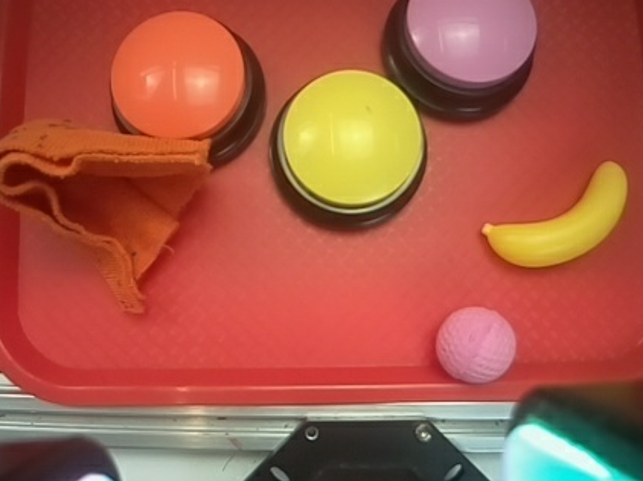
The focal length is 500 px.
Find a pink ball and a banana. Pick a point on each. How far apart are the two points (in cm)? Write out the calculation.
Pink ball: at (476, 344), depth ≈ 26.0 cm
Banana: at (559, 226), depth ≈ 27.6 cm
Offset in the image plane ≈ 8.3 cm
Depth offset = 27.6 - 26.0 = 1.6 cm
Distance = sqrt(offset in the image plane^2 + depth offset^2) = sqrt(8.3^2 + 1.6^2) = 8.5 cm
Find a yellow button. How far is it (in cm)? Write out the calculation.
Location: (349, 143)
Opposite edges: (281, 139), (422, 139)
Size in the image = 422 - 281 = 141 px
Real size ≈ 7.4 cm
Distance from the camera = focal length * real size / size in the image = 500 * 7.4 / 141 = 26.2 cm
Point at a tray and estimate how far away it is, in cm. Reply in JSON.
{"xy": [317, 358], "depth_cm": 29.0}
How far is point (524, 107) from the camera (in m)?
0.295
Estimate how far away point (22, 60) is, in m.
0.294
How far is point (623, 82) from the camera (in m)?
0.295
